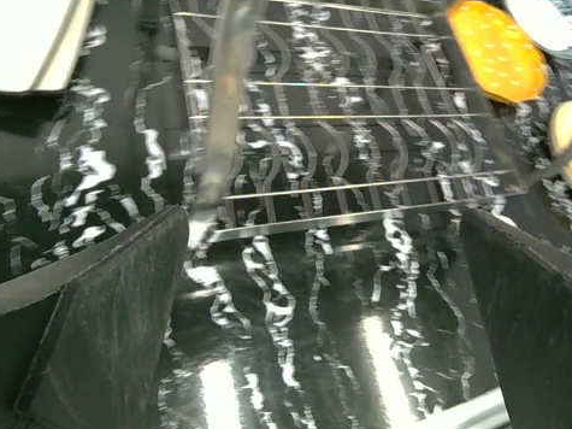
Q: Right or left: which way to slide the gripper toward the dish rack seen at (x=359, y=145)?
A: The dish rack seen at (x=359, y=145)? right.
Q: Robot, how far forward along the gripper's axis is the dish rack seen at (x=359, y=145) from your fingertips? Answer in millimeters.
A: It's 290 mm.
